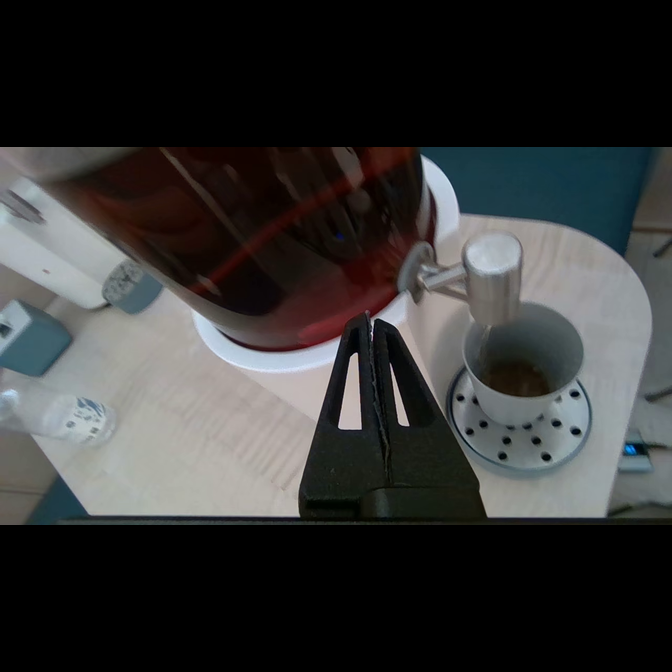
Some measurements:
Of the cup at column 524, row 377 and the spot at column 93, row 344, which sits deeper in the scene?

The spot at column 93, row 344, it's more distant.

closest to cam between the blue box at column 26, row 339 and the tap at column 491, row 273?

the tap

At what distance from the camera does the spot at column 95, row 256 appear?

The spot at column 95, row 256 sits about 0.730 metres away.

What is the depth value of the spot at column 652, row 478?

Somewhere near 0.841 metres.

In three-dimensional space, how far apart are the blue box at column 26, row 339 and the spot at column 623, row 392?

That's roughly 1.004 metres.

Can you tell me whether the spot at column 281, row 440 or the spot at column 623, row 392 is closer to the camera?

That would be the spot at column 623, row 392.

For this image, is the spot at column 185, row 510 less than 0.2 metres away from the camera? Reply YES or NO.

NO

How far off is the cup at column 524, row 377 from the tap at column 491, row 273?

Straight line: 0.197 metres.

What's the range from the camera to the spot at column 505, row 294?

It's roughly 0.160 metres from the lens.

